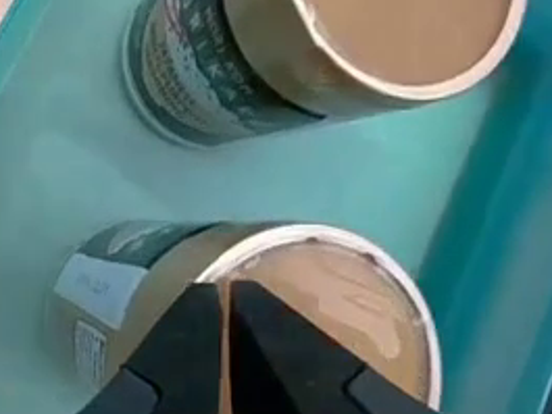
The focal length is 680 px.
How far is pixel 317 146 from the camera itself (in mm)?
257

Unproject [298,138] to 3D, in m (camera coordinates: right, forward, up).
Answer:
(0.007, 0.253, 0.025)

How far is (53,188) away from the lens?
21.0cm

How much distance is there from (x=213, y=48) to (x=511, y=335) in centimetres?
15.4

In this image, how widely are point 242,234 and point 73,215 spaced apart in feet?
0.354

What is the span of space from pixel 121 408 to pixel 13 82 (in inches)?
6.59

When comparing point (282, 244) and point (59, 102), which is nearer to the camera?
point (282, 244)

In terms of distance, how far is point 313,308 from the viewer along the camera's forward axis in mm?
125

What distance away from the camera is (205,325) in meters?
0.086

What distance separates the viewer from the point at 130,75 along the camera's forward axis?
21.1 centimetres

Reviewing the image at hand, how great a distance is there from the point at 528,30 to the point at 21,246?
0.201 metres

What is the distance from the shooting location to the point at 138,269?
0.464ft

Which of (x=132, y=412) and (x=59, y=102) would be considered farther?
(x=59, y=102)

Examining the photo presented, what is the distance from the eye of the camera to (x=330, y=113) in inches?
5.98

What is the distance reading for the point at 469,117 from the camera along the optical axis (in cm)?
28.8

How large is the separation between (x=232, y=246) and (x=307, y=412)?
0.175ft

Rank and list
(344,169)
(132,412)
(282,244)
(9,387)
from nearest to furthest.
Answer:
(132,412), (282,244), (9,387), (344,169)

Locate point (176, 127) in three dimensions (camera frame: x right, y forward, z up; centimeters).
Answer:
(-3.1, 20.7, 2.5)

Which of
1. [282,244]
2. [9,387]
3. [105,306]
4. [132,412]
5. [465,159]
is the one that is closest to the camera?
[132,412]

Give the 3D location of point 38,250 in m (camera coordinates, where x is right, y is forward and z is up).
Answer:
(-0.076, 0.207, -0.014)

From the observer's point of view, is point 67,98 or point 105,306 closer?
point 105,306

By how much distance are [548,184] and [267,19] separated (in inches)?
6.46

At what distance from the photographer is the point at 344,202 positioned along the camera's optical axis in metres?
0.261
